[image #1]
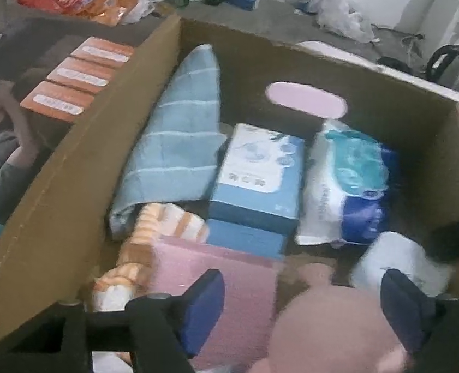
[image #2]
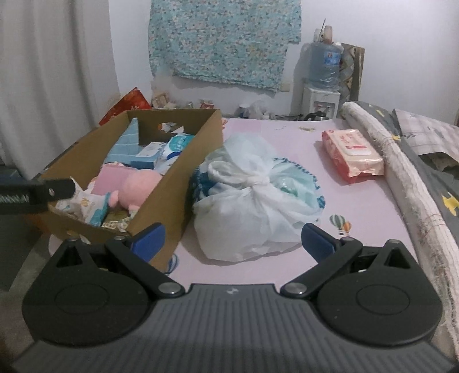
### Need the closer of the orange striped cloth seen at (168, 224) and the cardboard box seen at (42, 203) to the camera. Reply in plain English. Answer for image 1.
That would be the cardboard box.

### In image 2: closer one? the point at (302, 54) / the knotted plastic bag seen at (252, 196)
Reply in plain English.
The knotted plastic bag seen at (252, 196) sits closer.

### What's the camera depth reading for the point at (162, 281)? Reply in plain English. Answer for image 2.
I'd estimate 59 millimeters.

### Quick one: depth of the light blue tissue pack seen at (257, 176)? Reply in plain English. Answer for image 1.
Looks like 362 millimeters.

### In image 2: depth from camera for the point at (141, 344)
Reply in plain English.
Approximately 33 millimeters.

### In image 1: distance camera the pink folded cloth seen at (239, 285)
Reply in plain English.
Looks like 265 millimeters.

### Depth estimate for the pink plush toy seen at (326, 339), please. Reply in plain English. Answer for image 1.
Somewhere near 229 millimeters.

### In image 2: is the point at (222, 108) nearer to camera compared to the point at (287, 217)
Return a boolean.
false

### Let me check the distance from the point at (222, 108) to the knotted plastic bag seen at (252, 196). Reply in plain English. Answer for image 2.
About 1813 millimeters.

